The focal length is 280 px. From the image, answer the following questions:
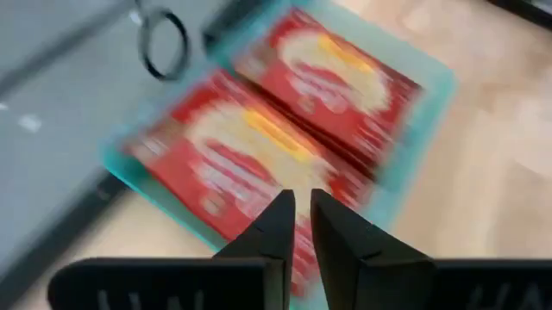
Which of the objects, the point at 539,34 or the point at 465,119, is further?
the point at 539,34

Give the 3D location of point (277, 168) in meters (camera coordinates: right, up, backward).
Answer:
(-0.001, -0.008, -0.202)

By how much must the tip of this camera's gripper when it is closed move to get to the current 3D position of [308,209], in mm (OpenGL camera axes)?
(10, -16, -81)

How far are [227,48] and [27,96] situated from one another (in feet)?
0.644

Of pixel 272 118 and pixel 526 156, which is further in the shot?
pixel 526 156

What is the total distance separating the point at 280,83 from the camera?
0.815 ft

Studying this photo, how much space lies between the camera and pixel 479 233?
25.8cm

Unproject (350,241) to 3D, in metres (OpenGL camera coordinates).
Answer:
(0.017, -0.020, -0.066)

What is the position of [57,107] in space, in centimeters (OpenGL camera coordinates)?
(-20.7, 4.8, -25.9)

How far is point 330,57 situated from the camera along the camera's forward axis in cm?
26.4

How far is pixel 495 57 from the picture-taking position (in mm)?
375

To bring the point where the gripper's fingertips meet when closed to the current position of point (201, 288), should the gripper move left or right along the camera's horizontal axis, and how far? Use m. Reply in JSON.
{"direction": "left", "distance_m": 0.020}

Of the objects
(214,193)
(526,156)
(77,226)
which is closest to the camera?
(214,193)

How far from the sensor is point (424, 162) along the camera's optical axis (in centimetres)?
28.5

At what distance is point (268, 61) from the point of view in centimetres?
25.2

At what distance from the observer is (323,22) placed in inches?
10.90

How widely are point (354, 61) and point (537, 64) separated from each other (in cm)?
30.7

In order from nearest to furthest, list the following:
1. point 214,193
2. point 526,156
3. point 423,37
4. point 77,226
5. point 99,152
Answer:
point 214,193 → point 77,226 → point 99,152 → point 526,156 → point 423,37

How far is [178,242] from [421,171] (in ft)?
0.778

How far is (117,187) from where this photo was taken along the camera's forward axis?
232mm

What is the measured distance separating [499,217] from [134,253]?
1.083 feet

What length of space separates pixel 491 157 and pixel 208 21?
1.165ft

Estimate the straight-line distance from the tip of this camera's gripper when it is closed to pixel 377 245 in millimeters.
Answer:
48

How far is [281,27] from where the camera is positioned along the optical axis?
0.865 feet

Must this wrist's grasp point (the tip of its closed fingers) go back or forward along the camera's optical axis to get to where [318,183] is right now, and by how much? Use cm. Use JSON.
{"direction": "forward", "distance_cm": 9.4}

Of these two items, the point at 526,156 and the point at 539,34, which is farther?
the point at 539,34

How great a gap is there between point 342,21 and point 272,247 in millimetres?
274
